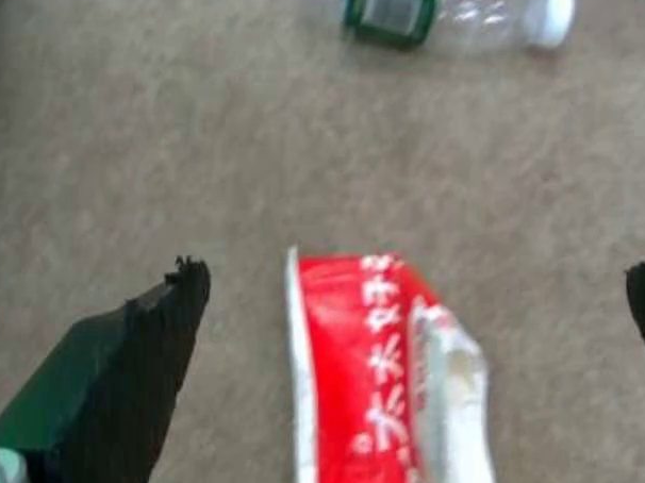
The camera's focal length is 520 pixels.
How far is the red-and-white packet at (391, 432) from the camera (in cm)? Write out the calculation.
Actual size: about 8.7 cm
Edges: (295, 435), (484, 430)
Size in the image = sqrt((484 - 295)^2 + (435 - 430)^2) = 189 px
Depth = focal length * actual size / size in the image = 520 * 8.7 / 189 = 23.9 cm
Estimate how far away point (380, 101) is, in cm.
33.9
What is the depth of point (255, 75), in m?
0.33
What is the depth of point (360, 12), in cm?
33.1
